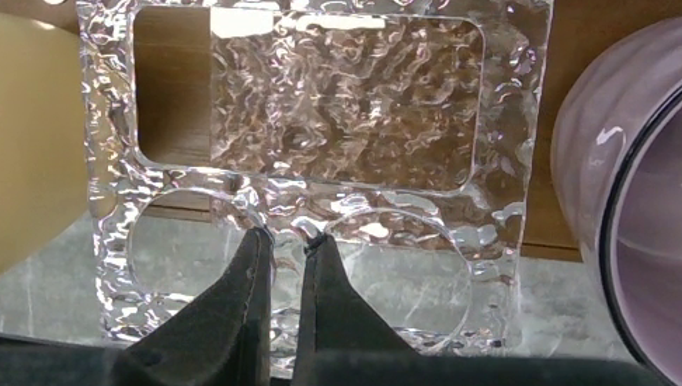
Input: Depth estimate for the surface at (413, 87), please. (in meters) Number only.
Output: 0.127
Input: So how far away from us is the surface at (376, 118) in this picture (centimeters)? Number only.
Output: 13.1
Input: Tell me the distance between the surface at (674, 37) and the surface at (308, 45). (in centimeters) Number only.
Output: 9.0
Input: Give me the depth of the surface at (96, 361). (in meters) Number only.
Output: 0.033
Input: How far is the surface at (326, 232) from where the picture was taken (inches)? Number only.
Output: 5.4
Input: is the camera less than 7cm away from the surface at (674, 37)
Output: No
